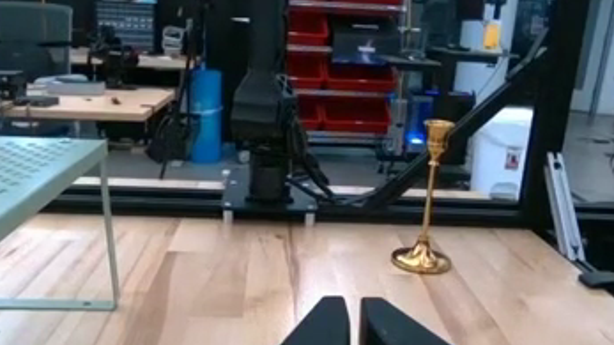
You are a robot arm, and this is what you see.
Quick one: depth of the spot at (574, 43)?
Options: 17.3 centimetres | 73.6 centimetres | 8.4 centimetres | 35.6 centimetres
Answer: 73.6 centimetres
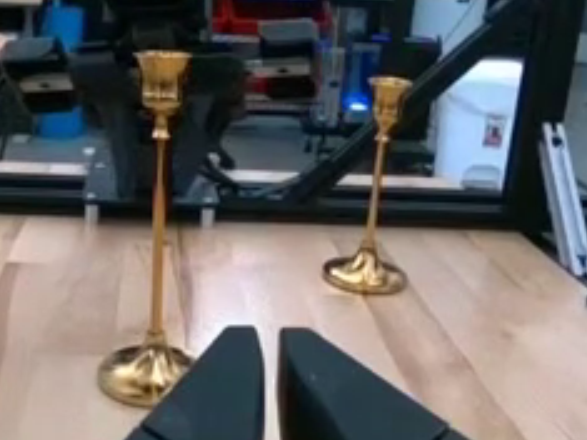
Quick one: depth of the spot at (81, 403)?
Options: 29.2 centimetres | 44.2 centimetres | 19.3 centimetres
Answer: 44.2 centimetres
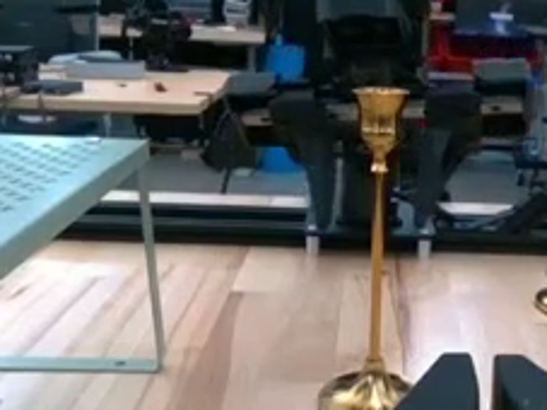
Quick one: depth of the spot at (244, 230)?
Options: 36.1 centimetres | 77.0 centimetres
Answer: 77.0 centimetres
